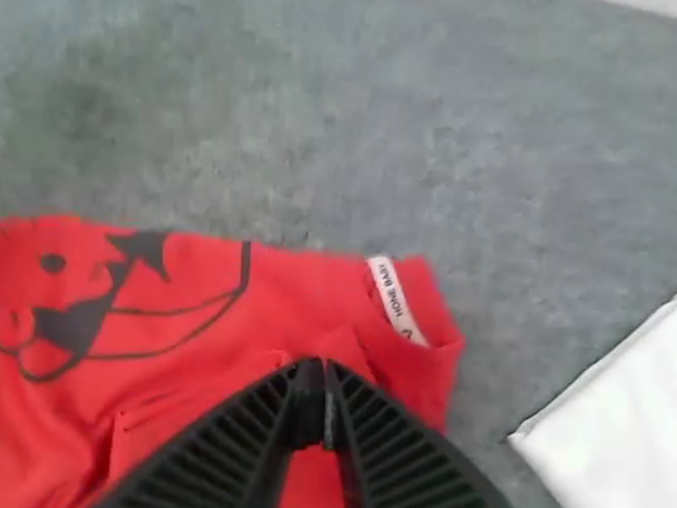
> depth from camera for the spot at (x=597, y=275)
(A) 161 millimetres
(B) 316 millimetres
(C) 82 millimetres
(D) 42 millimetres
B
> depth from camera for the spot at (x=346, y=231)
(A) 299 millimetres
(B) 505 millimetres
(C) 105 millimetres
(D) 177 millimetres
A
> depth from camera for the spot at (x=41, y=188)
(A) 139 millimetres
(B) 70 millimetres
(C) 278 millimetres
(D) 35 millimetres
C
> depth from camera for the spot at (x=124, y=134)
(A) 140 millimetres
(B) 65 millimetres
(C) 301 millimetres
C
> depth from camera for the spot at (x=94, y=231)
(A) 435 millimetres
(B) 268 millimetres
B
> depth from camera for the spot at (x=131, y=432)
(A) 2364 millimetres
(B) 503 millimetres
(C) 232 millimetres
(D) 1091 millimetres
C
